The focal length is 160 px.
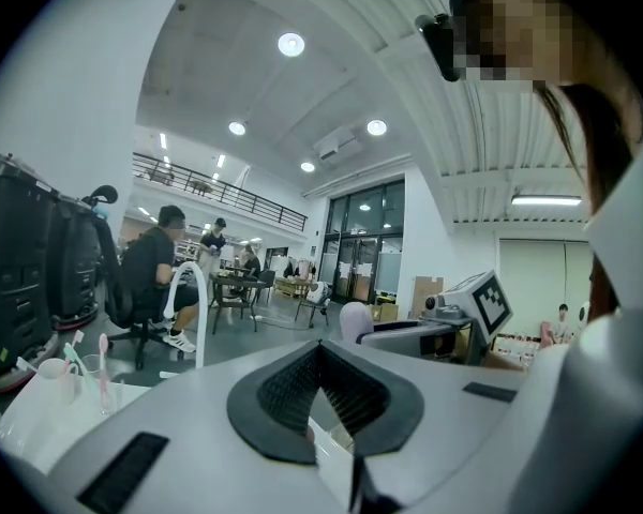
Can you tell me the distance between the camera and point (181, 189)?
4176mm

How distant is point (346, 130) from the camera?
13.562 feet

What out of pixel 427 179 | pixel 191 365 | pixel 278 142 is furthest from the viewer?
pixel 278 142

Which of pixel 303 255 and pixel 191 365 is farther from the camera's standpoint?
pixel 303 255

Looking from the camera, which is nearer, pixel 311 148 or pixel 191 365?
pixel 191 365

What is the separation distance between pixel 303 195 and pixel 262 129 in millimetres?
3282

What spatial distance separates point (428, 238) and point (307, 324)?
3554mm

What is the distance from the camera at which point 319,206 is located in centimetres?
700.0

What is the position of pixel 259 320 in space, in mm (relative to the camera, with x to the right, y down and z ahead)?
(-963, 1001, 2335)

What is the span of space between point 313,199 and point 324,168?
1521 mm

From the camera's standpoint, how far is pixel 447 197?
219.7 cm

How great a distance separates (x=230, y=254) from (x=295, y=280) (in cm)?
381.1

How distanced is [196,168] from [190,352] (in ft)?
23.952

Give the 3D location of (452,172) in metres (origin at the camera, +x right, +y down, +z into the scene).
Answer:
(1.905, -1.228, 1.845)

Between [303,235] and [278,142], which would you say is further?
[303,235]

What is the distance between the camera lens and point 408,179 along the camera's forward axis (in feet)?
14.367

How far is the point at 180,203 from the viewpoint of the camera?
4.027 m

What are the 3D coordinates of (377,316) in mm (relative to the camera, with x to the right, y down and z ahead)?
(1414, 1483, 3804)

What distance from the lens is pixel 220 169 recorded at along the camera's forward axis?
229.18 inches

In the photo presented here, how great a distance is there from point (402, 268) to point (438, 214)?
66.95 inches

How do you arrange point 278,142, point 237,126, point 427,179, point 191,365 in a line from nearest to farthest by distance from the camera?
point 191,365 < point 427,179 < point 237,126 < point 278,142

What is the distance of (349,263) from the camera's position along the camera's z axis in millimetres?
5712

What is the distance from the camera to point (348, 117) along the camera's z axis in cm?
386.4
